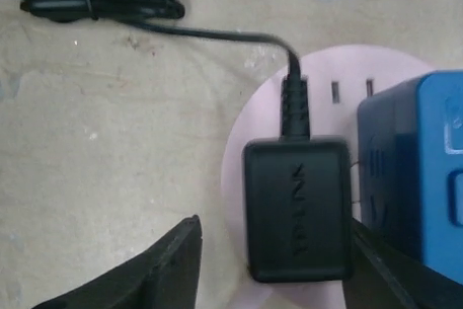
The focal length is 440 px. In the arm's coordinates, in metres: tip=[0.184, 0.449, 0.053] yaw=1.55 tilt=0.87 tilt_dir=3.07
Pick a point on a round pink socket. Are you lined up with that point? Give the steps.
Round pink socket: pixel (349, 71)
Going straight down, the gripper lands at: (270, 227)
Gap right in the image ~ 0.035 m
Gap up in the image ~ 0.062 m
Image right, in the arm's axes = (cos(yaw), sin(yaw)) = (cos(1.55), sin(1.55)) = (0.021, 1.000)
Image up, in the arm's axes = (-sin(yaw), cos(yaw)) = (-1.000, 0.021)
Move = gap right * image right + gap up * image up = 0.035 * (0.021, 1.000) + 0.062 * (-1.000, 0.021) = (-0.061, 0.036) m
Goal = tip + move = (0.184, 0.449) + (-0.061, 0.036) = (0.123, 0.485) m
Length of the move = sqrt((-0.061)**2 + 0.036**2) = 0.071 m
Lined up (within 0.02 m)? 0.071 >= 0.02, so no
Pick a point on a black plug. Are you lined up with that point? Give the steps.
Black plug: pixel (295, 168)
Going straight down, the gripper lands at: (270, 227)
Gap right in the image ~ 0.006 m
Gap up in the image ~ 0.019 m
Image right, in the arm's axes = (cos(yaw), sin(yaw)) = (cos(1.55), sin(1.55)) = (0.021, 1.000)
Image up, in the arm's axes = (-sin(yaw), cos(yaw)) = (-1.000, 0.021)
Move = gap right * image right + gap up * image up = 0.006 * (0.021, 1.000) + 0.019 * (-1.000, 0.021) = (-0.019, 0.006) m
Goal = tip + move = (0.184, 0.449) + (-0.019, 0.006) = (0.165, 0.455) m
Length of the move = sqrt((-0.019)**2 + 0.006**2) = 0.01992 m
Lined up (within 0.02 m)? 0.01992 < 0.02, so yes
